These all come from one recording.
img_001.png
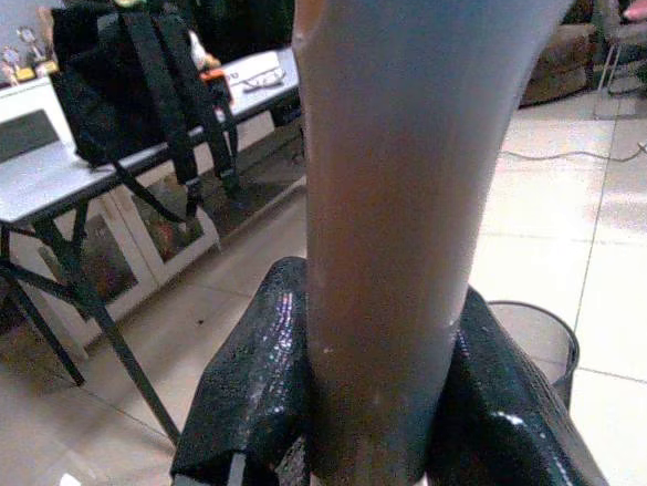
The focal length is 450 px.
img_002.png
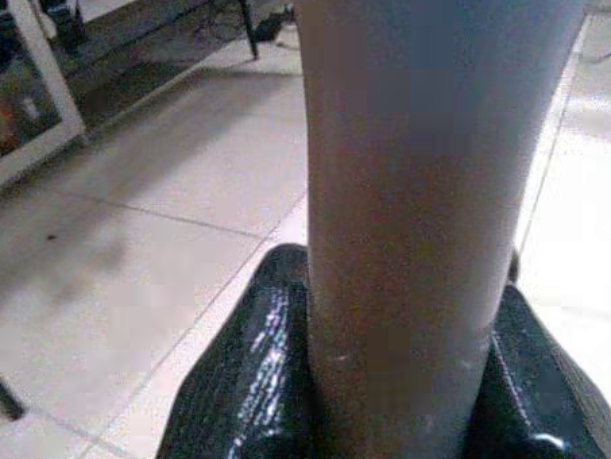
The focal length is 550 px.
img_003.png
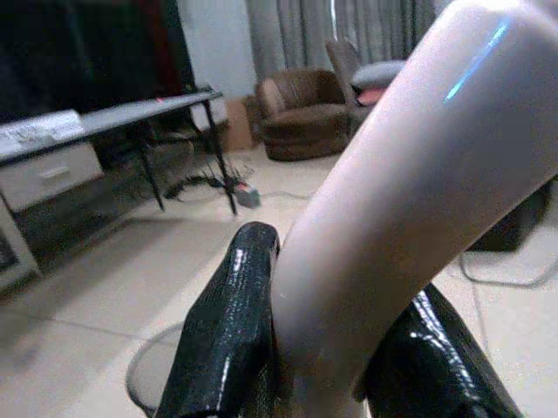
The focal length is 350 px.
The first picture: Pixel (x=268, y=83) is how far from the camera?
~1.120 m
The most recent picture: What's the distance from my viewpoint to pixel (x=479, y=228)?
~0.057 m
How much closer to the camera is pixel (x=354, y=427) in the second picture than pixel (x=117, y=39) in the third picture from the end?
0.623 m
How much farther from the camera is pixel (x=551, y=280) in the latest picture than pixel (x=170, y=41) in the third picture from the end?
0.258 m
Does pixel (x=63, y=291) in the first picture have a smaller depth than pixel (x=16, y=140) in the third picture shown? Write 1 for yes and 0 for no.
1
